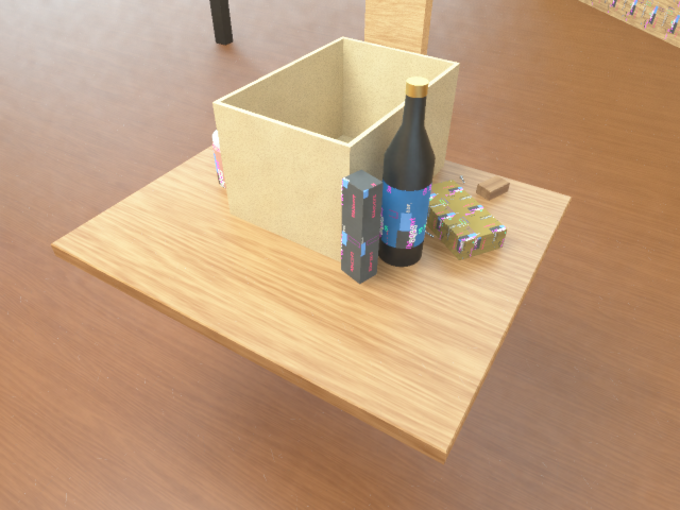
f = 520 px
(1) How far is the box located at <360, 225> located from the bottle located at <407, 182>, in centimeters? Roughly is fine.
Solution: around 9 cm
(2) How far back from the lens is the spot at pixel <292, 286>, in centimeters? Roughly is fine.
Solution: around 83 cm
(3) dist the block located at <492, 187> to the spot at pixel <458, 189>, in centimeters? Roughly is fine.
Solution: around 9 cm
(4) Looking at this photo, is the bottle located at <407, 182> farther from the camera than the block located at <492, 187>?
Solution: no
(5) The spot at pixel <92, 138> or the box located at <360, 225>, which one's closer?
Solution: the box located at <360, 225>
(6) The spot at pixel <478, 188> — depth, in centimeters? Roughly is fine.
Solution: around 103 cm
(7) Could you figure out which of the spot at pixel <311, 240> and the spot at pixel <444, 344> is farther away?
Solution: the spot at pixel <311, 240>
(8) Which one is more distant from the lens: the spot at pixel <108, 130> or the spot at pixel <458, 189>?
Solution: the spot at pixel <108, 130>
